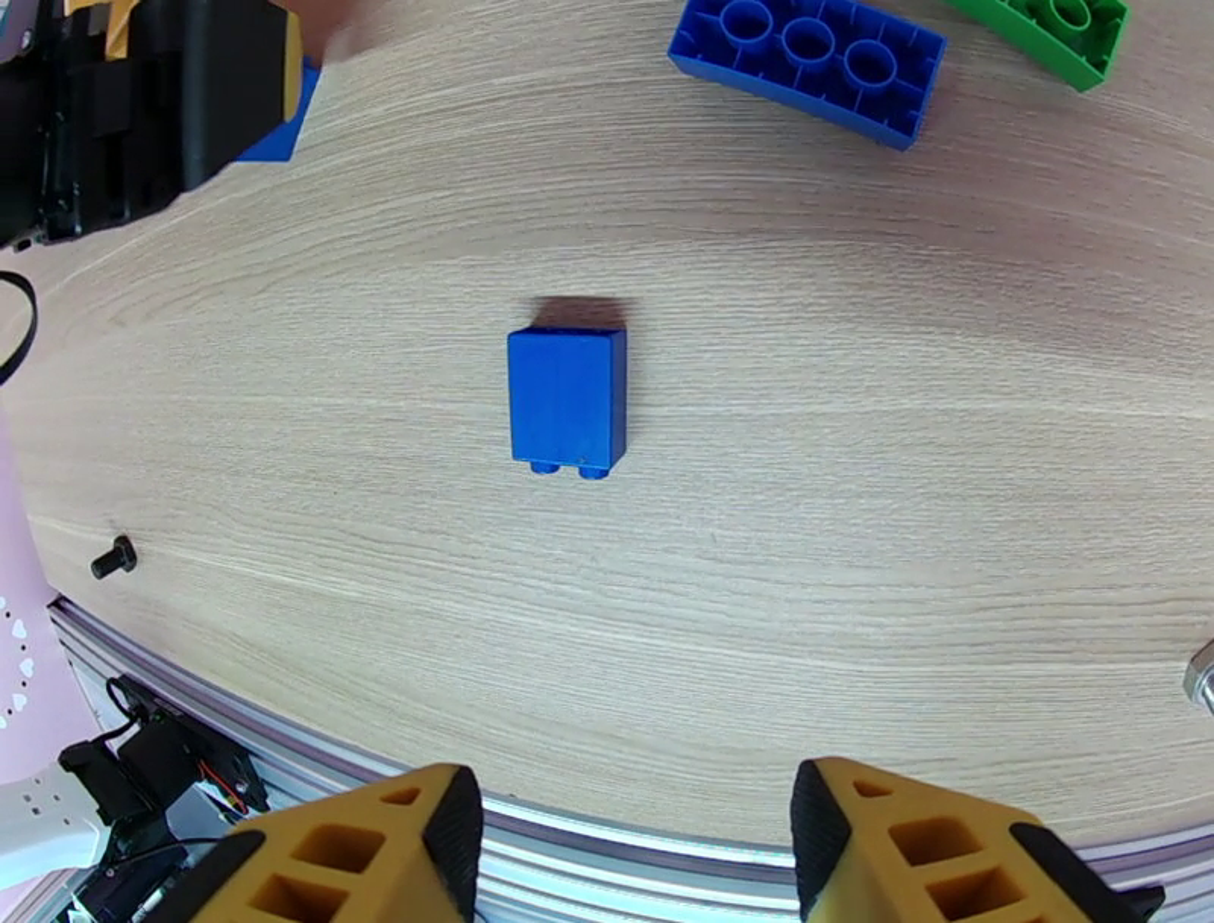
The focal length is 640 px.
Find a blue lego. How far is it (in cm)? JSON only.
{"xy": [566, 372], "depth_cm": 17.5}
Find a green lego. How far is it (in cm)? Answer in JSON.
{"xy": [1072, 37], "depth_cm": 9.6}
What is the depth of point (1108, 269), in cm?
13.2
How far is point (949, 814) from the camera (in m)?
0.066
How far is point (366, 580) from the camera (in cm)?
24.8
